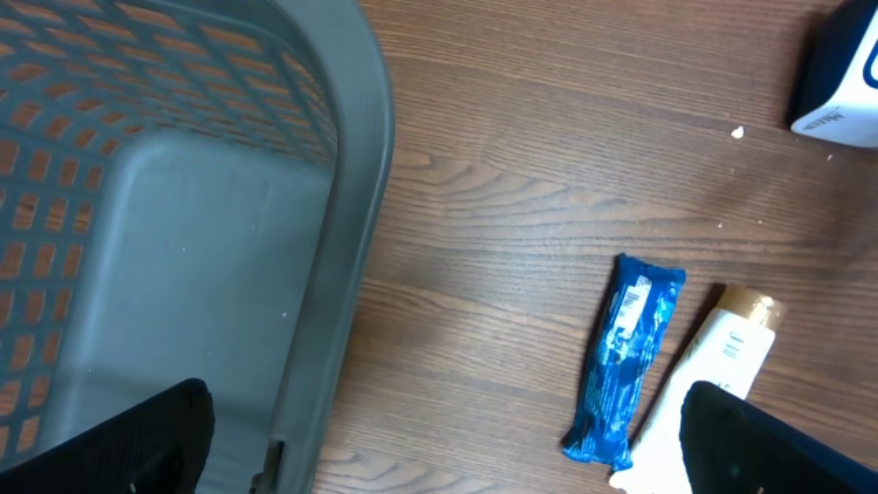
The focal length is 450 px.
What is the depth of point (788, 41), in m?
0.415
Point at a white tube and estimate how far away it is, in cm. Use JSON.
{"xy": [730, 345], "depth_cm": 37.2}
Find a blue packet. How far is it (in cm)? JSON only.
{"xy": [648, 286], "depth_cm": 38.6}
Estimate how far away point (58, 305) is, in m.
0.375
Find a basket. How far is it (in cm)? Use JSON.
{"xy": [196, 110], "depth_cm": 32.9}
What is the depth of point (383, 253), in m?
0.415
